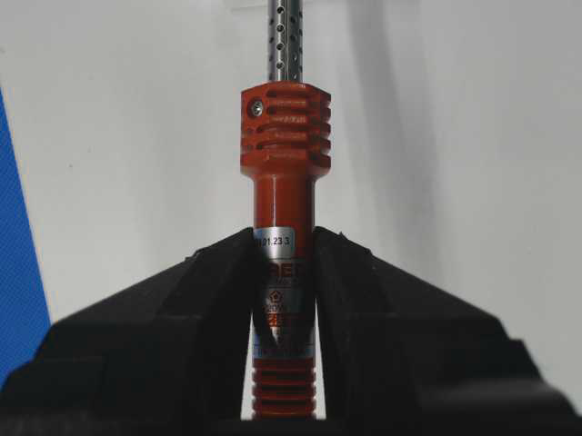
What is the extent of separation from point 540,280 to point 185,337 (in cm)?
18.3

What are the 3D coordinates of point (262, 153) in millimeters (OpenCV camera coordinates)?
(-6, -19, 151)

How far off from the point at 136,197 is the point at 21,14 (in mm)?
75

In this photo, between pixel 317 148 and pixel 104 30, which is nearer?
pixel 317 148

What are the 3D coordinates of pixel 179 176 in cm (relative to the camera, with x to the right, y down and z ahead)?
(-4.0, -1.8, 21.8)

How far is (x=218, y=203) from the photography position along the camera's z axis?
220 mm

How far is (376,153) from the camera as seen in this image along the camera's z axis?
0.216m

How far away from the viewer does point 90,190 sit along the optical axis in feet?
0.718

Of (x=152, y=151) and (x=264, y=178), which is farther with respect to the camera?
(x=152, y=151)

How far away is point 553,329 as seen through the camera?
0.228 metres

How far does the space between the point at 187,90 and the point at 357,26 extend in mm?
64

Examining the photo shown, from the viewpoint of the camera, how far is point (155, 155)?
0.710 ft

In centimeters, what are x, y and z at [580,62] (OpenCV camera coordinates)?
(10.5, -5.9, 21.0)

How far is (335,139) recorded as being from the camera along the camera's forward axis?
8.48 inches

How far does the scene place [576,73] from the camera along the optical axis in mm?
211

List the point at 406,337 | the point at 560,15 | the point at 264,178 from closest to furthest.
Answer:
the point at 406,337 < the point at 264,178 < the point at 560,15

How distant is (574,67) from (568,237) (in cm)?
6.2

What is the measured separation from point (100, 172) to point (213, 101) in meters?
0.049

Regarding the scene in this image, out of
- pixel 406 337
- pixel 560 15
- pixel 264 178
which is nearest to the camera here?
pixel 406 337

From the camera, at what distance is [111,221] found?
8.70 inches

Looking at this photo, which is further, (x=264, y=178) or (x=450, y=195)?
(x=450, y=195)

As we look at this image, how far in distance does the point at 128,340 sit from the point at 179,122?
0.148 meters

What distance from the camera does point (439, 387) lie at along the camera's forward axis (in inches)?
2.74
